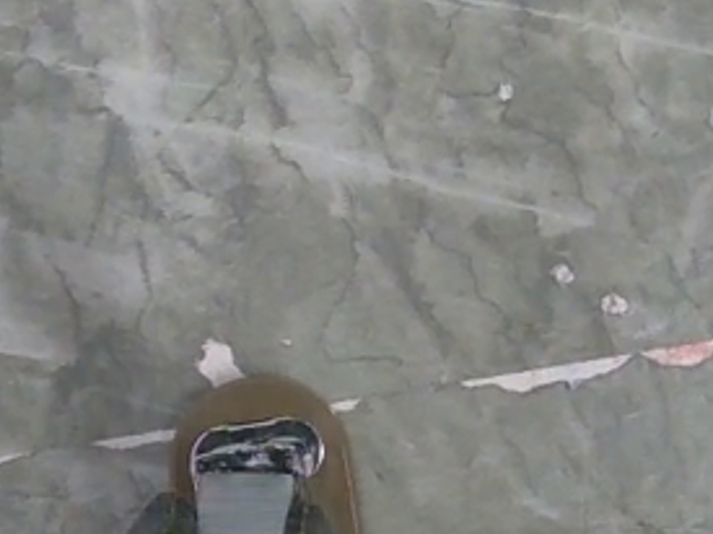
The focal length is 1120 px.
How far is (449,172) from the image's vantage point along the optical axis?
0.175 meters

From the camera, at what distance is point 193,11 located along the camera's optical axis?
0.588 ft

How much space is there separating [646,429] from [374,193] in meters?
0.055

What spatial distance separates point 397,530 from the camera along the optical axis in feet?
0.558

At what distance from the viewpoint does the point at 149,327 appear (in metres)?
0.175

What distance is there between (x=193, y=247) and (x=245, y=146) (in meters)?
0.018

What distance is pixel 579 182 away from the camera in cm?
17.4

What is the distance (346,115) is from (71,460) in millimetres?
69

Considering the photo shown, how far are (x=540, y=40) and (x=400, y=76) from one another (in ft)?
0.071

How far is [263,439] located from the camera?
0.540ft

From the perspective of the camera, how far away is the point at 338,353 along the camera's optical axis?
173 millimetres

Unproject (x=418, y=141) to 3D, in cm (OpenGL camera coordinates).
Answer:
(0.9, 1.9, -17.6)

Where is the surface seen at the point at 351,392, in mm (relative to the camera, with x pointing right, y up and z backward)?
(-1, -20, -172)

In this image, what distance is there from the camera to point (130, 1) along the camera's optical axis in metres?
0.180

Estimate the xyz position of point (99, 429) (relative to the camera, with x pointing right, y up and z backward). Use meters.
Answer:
(-0.041, -0.026, -0.174)

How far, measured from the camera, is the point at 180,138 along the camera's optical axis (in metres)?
0.177
